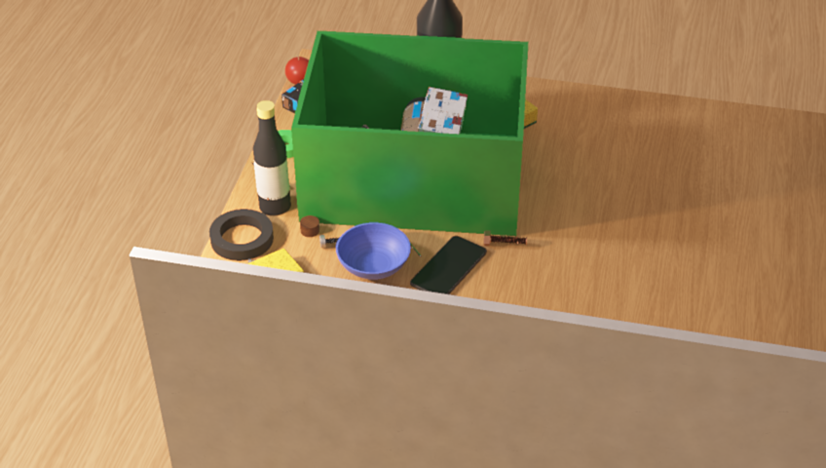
- distance the cylinder located at (309, 226) and the bottle located at (271, 164)
- ~0.13 m
- Estimate how far from the lens the bottle located at (271, 164) is.
- ~2.36 m
- How much distance separates the camera from pixel (165, 298)?
- ~2.10 m
- How much distance lies between the phone located at (448, 266) and pixel (356, 258), point to point?
- ~0.16 m
- Depth estimate for the cylinder located at (309, 226), please.
- ~2.39 m
- Now find how far the bowl located at (373, 250) is from pixel (281, 392).
- ~0.33 m
- Along the viewing direction, how far away is the phone located at (448, 266)?
- ~2.34 m
